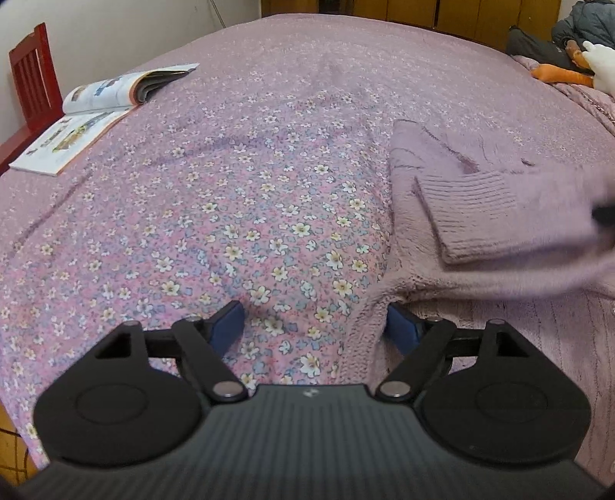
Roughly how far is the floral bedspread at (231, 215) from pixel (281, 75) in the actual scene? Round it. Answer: Around 29 cm.
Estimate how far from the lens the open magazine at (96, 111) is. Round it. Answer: It's 35 cm away.
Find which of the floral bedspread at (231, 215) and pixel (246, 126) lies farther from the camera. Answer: Pixel (246, 126) is more distant.
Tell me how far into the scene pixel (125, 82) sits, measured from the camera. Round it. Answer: About 33 cm from the camera.
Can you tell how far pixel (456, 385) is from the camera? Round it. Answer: Estimated at 6 cm.
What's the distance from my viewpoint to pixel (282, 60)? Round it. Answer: About 44 cm.
